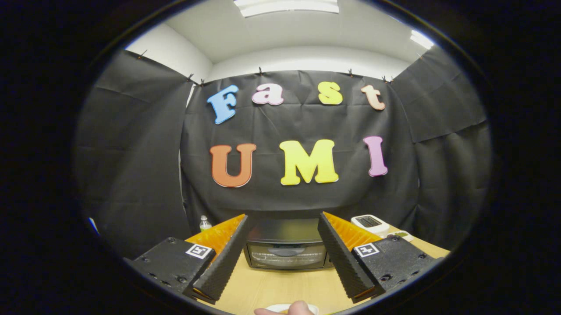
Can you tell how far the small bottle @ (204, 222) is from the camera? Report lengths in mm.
494

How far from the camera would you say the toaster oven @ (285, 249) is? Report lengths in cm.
35.0

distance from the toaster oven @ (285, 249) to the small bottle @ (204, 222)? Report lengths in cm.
38.7

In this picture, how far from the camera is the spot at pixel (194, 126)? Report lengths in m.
0.824

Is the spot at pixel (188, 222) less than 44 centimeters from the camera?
no

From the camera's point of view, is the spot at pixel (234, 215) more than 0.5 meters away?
yes

